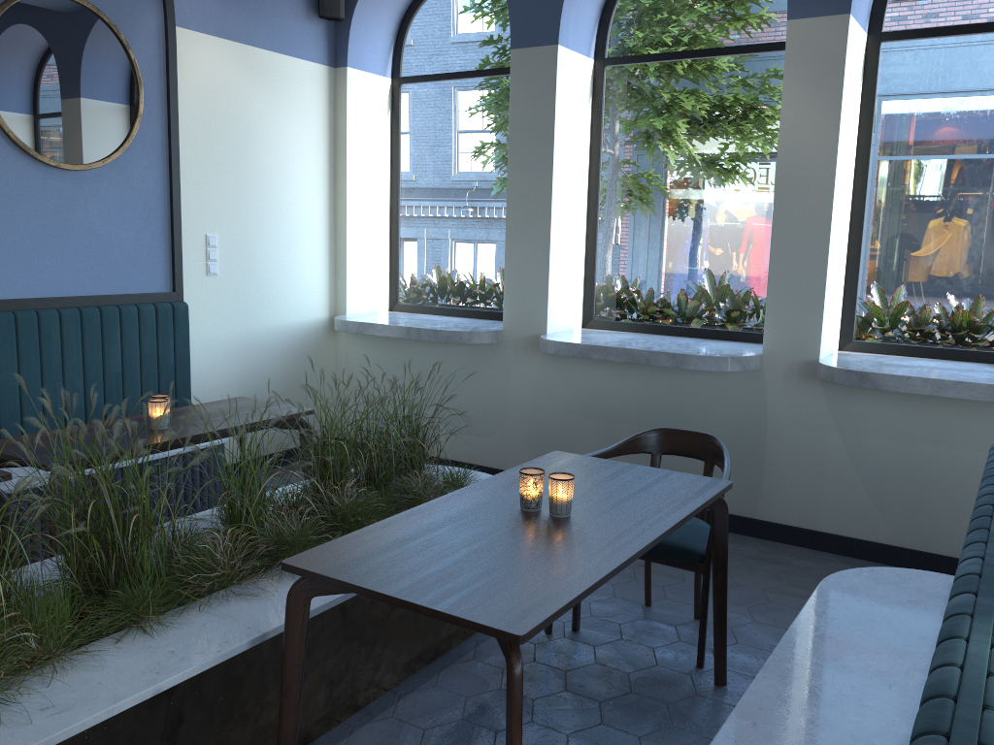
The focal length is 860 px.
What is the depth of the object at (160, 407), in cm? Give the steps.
Edges: (162, 394), (162, 423)
True size ≈ 12.5 cm
Apparent size = 423 - 394 = 29 px
Depth = focal length * true size / apparent size = 860 * 12.5 / 29 = 370.7 cm
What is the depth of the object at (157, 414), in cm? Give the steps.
Edges: (158, 394), (158, 431)
True size ≈ 15.1 cm
Apparent size = 431 - 394 = 37 px
Depth = focal length * true size / apparent size = 860 * 15.1 / 37 = 351.0 cm
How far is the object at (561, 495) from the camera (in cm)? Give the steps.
Edges: (561, 472), (560, 517)
True size ≈ 13.5 cm
Apparent size = sqrt((561 - 560)^2 + (517 - 472)^2) = 45 px
Depth = focal length * true size / apparent size = 860 * 13.5 / 45 = 258.0 cm
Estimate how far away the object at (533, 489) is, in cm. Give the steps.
Edges: (531, 467), (531, 511)
True size ≈ 13.4 cm
Apparent size = 511 - 467 = 44 px
Depth = focal length * true size / apparent size = 860 * 13.4 / 44 = 261.9 cm
